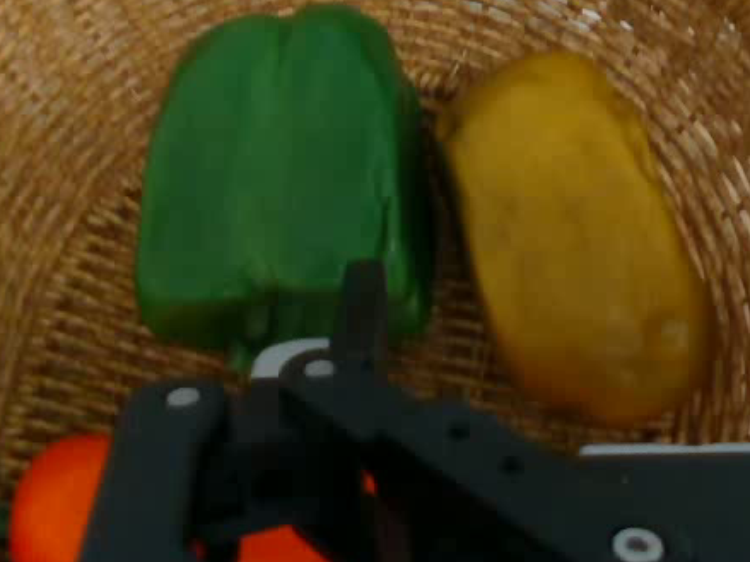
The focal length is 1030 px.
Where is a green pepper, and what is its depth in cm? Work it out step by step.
Pixel: (279, 180)
Opposite edges: (142, 198), (426, 174)
Size in the image = sqrt((426 - 142)**2 + (198 - 174)**2) = 285 px
Real size ~ 6.6 cm
Depth = focal length * real size / size in the image = 1030 * 6.6 / 285 = 23.9 cm
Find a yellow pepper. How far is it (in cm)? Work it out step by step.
Pixel: (573, 229)
Opposite edges: (506, 67), (641, 423)
Size in the image = sqrt((641 - 506)**2 + (423 - 67)**2) = 381 px
Real size ~ 8.9 cm
Depth = focal length * real size / size in the image = 1030 * 8.9 / 381 = 24.1 cm
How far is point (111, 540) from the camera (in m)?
0.102
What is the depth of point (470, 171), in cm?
23.9
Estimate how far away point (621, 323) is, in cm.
22.8
